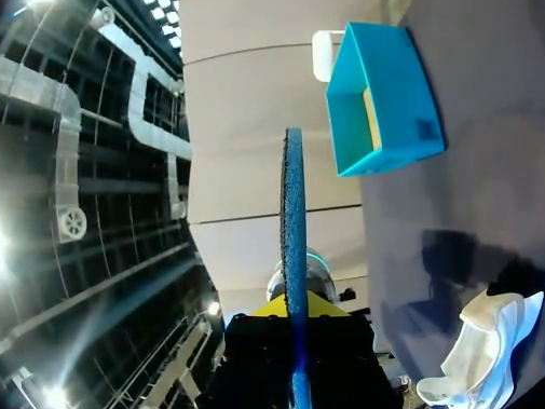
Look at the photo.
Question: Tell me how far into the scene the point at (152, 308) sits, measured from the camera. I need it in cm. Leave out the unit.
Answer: 428

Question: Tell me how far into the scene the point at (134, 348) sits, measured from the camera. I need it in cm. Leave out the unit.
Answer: 332

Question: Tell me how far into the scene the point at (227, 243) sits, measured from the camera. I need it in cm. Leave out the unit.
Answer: 181

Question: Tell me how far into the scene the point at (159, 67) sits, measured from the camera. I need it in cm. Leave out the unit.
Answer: 430

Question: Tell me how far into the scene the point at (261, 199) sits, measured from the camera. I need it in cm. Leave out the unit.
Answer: 174

